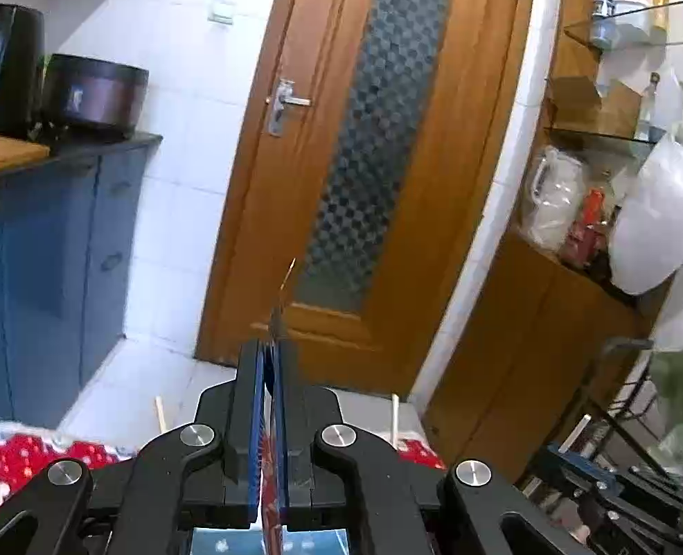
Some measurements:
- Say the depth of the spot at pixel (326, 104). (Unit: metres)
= 1.28
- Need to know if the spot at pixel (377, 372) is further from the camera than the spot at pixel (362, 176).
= yes
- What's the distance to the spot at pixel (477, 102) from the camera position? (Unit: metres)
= 1.34
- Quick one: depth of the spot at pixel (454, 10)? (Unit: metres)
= 1.21
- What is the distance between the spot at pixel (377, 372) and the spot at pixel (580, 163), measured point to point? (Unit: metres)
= 1.06
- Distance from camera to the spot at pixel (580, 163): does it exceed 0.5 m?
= yes
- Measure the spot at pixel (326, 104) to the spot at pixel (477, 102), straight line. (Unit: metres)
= 0.53
